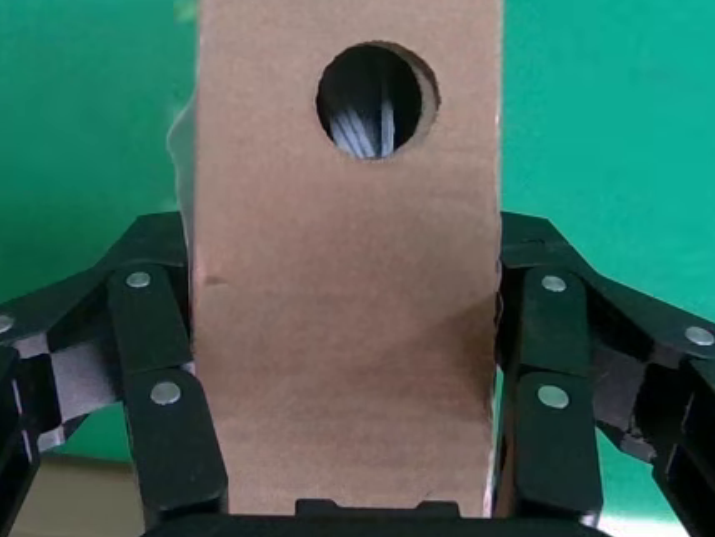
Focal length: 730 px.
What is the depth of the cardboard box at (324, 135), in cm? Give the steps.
Physical span ≈ 4.8 cm
Endpoints: (196, 132), (499, 141)
Span in pixels = √((499 - 196)² + (141 - 132)²) = 303 px
Depth = focal length × physical span / span in pixels = 730 × 4.8 / 303 = 11.6 cm
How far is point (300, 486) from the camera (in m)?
0.118
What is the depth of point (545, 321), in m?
0.109
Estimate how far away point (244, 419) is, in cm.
11.7
